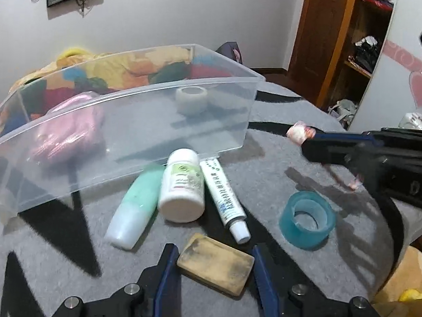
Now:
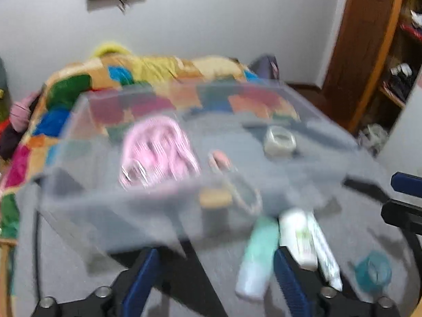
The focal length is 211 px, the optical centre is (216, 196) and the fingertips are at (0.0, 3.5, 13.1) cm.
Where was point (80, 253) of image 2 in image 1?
[1, 219]
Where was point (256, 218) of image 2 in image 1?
[148, 165]
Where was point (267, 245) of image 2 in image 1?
[147, 187]
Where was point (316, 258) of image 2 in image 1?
[202, 196]
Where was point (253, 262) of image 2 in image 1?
[127, 205]
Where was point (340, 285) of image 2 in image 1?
[244, 233]
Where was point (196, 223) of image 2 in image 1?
[89, 176]
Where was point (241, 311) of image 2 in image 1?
[114, 260]
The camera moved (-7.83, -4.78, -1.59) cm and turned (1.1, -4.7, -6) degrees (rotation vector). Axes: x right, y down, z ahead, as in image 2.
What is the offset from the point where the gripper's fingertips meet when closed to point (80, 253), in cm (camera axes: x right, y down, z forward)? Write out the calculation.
Same point in image 1: (1, 219)
Lens distortion: too large to triangulate
Estimated depth: about 13.7 cm
Right of the camera: about -10.8 cm
Down from the camera: about 4.5 cm
From the fingertips = (right, down, depth) - fingertips = (-10.8, 4.5, 13.7) - (0.0, 3.5, 13.1) = (-10.8, 1.0, 0.6) cm
Between the fingers? no
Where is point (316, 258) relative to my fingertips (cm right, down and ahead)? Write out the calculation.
Same point in image 1: (202, 196)
Lens distortion: too large to triangulate
Estimated depth: about 14.4 cm
Right of the camera: about 7.6 cm
Down from the camera: about 4.7 cm
From the fingertips = (right, down, depth) - fingertips = (7.6, 4.7, 14.4) - (0.0, 3.5, 13.1) = (7.6, 1.2, 1.3) cm
Between the fingers? no
